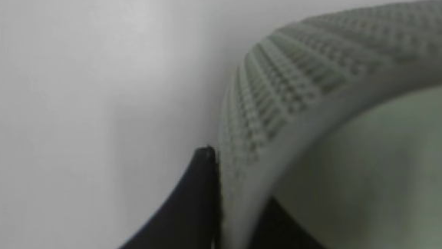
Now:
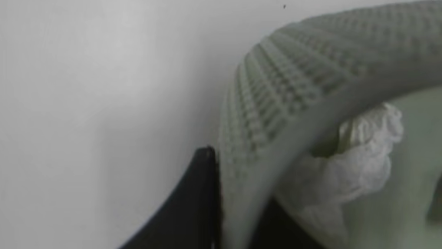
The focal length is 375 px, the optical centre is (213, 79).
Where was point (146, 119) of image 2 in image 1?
[170, 91]
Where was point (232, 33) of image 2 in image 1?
[258, 2]
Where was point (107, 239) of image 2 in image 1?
[132, 209]
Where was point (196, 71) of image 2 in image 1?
[220, 41]
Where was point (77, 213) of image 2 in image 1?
[102, 184]
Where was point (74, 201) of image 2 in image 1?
[100, 172]
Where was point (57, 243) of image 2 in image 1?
[83, 212]
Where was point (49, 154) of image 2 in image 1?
[74, 125]
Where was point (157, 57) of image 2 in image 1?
[180, 27]
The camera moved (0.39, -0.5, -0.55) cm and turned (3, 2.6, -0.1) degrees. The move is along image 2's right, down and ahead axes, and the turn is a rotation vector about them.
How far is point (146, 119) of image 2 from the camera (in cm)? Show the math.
Same point in image 1: (170, 91)
Lens distortion: small
Corrected for the turn = (170, 91) rotated by (-3, -2.6, 0.1) degrees = (152, 111)
Shift in y = 111 − 119 = -8 px, too small to triangulate
Estimated depth ≈ 21.1 cm
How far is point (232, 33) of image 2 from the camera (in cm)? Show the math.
Same point in image 1: (258, 2)
Lens distortion: small
Corrected for the turn = (258, 2) rotated by (-3, -2.6, 0.1) degrees = (241, 23)
Shift in y = 23 − 33 = -10 px
Pixels from centre = 23 − 79 = -56 px
Depth = (focal length × move down − pixels from centre × move ahead) ÷ shift = (375 × (-0.5) − (-56) × (-0.55)) ÷ (-10) = (-187.5 − 30.8) ÷ (-10) = -218.3 ÷ (-10) = 21.8 cm
